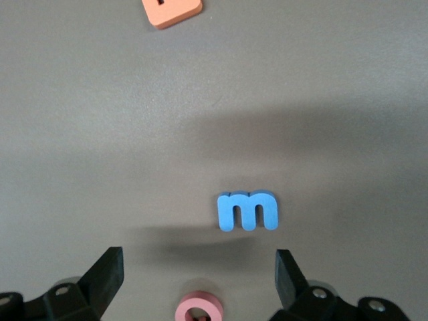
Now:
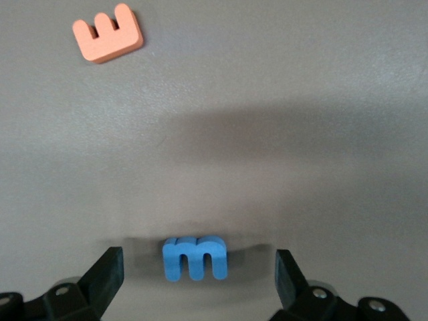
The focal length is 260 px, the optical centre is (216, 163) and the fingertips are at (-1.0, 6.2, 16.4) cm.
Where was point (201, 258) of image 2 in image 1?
[254, 209]
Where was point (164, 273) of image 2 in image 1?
[218, 225]
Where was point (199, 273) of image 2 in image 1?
[251, 223]
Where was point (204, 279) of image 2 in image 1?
[256, 230]
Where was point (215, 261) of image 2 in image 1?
[266, 212]
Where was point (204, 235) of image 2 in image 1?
[255, 190]
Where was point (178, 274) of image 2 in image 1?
[232, 224]
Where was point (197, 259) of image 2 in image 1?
[250, 210]
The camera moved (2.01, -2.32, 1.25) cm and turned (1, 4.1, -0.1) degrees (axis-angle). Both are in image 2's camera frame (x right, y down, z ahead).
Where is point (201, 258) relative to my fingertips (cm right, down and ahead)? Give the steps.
Match in image 1: (254, 209)
Lens distortion: small
With the camera's turn undone = (254, 209) rotated by (-1, -4.1, 0.1) degrees = (235, 213)
Shift in y = 213 − 258 = -45 px
Pixels from centre = 213 − 163 = 50 px
Depth = (focal length × move down − pixels from centre × move ahead) / shift = (260 × (-2.32) − 50 × 1.25) / (-45) = (-603.2 − 62.5) / (-45) = -665.7 / (-45) = 14.8 cm
Right of the camera = (x − centre x) × depth / focal length = (201 − 216) × 14.8 / 260 = -0.9 cm
Down from the camera = (y − centre y) × depth / focal length = (258 − 163) × 14.8 / 260 = 5.4 cm
From the fingertips = (right, down, depth) − fingertips = (-0.9, 5.4, 14.8) − (-1.0, 6.2, 16.4) = (0.1, -0.8, -1.6) cm
Between the fingers? yes
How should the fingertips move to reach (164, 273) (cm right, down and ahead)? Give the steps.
Match in image 1: (218, 225)
Lens distortion: small
With the camera's turn undone = (218, 225) rotated by (-1, -4.1, 0.1) degrees = (199, 230)
Shift in y = 230 − 273 = -43 px
Pixels from centre = 230 − 163 = 67 px
Depth = (focal length × move down − pixels from centre × move ahead) / shift = (260 × (-2.32) − 67 × 1.25) / (-43) = (-603.2 − 83.75) / (-43) = -686.95 / (-43) = 16.0 cm
Right of the camera = (x − centre x) × depth / focal length = (164 − 216) × 16.0 / 260 = -3.2 cm
Down from the camera = (y − centre y) × depth / focal length = (273 − 163) × 16.0 / 260 = 6.8 cm
From the fingertips = (right, down, depth) − fingertips = (-3.2, 6.8, 16.0) − (-1.0, 6.2, 16.4) = (-2.2, 0.6, -0.4) cm
Between the fingers? maybe
